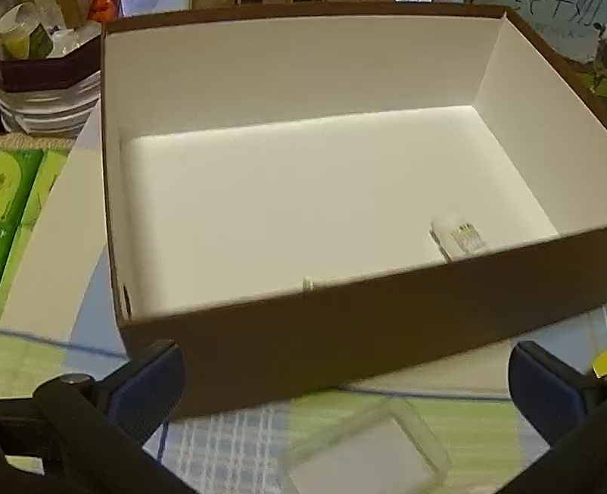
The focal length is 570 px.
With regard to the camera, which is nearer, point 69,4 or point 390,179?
point 390,179

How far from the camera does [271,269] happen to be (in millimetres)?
389

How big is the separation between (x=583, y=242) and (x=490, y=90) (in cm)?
25.2

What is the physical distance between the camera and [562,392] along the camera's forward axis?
10.7 cm

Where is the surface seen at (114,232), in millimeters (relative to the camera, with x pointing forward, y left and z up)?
(270, 94, 6)

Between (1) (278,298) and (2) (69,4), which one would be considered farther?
(2) (69,4)

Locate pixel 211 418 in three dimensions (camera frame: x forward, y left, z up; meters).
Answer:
(0.323, 0.056, -0.102)

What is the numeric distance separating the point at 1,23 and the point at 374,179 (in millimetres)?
778

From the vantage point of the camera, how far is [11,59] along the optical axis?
34.23 inches

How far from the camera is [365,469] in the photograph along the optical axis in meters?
0.312

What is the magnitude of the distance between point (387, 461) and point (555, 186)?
264 millimetres

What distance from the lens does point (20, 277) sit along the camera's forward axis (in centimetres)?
36.4

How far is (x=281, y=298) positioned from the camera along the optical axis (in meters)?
0.237

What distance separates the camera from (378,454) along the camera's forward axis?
1.044 ft

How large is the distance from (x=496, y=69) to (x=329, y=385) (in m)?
0.326

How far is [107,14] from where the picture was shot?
98.2cm

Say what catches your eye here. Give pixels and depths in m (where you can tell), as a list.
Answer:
- brown box (393, 314): 0.280 m
- clear plastic case (367, 451)
- small white bottle (458, 236): 0.400 m

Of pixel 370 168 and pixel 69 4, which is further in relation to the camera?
pixel 69 4
